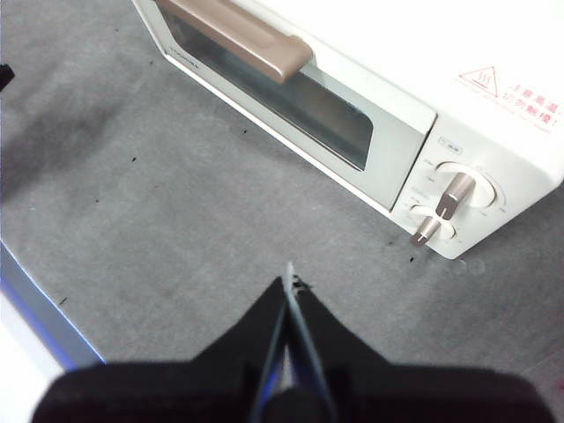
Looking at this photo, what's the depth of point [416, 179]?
0.268 m

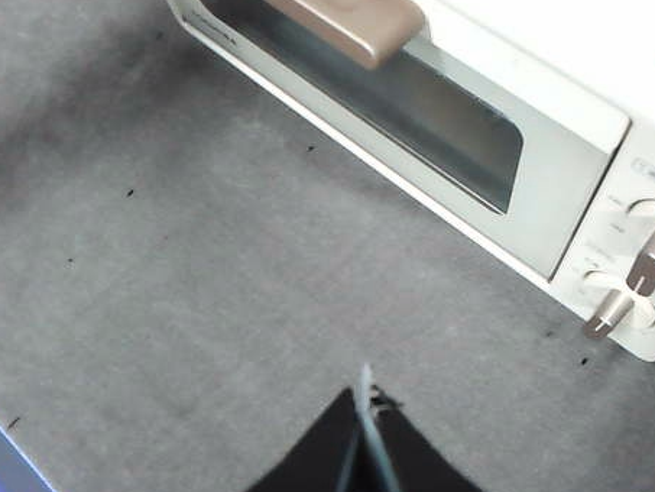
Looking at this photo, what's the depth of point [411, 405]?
0.365 m

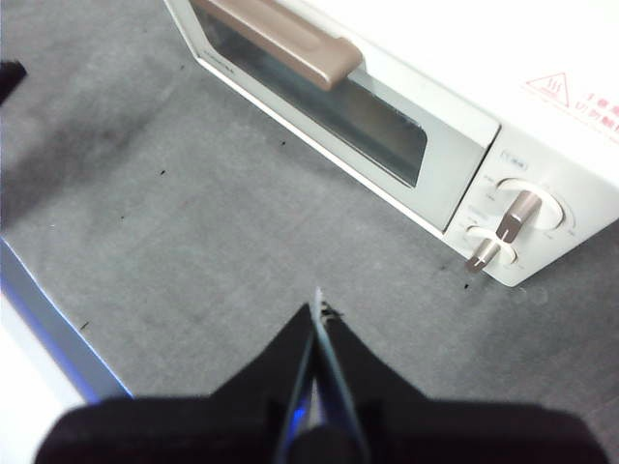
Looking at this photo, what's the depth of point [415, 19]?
0.209 m

